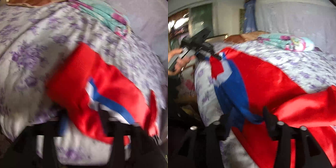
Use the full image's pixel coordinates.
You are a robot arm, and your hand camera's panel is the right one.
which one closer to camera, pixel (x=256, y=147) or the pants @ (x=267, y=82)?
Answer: pixel (x=256, y=147)
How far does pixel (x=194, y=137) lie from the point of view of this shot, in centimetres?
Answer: 4.3
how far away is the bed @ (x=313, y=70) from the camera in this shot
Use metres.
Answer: 0.289
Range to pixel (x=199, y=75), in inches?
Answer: 10.2
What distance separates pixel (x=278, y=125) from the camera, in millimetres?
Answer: 71
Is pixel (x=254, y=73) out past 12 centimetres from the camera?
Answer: yes
